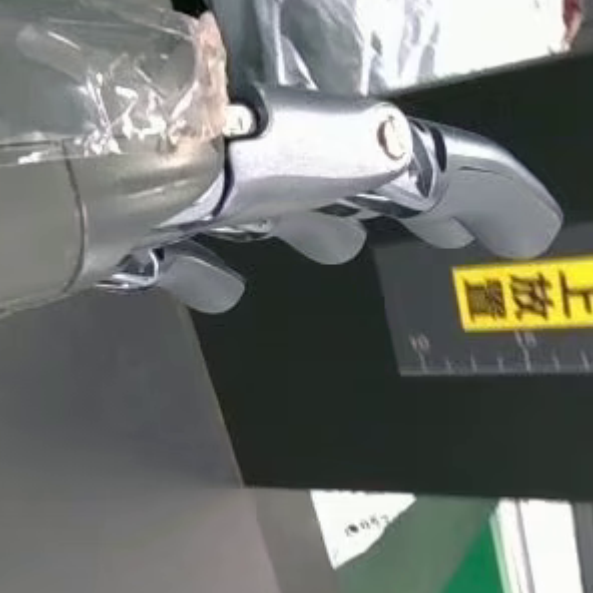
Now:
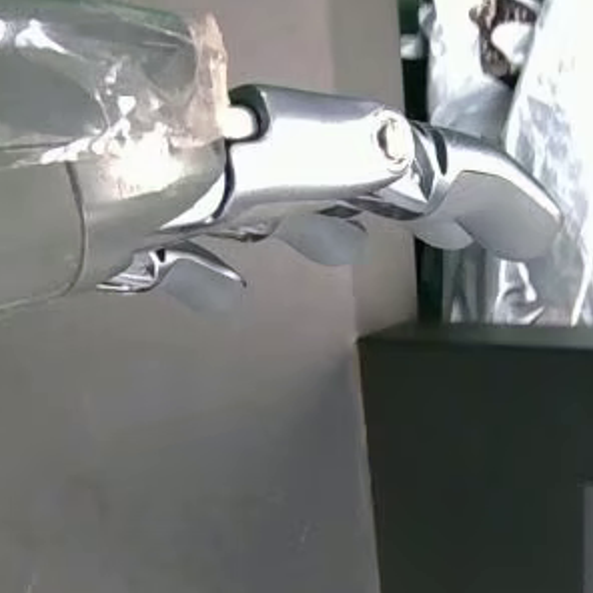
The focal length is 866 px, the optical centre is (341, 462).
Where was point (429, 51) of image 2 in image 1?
out of view
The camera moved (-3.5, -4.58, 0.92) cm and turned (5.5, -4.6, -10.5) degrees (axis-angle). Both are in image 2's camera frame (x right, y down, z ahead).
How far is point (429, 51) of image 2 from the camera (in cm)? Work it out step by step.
Match in image 1: out of view, so can't triangulate
Estimated depth ~ 35.8 cm
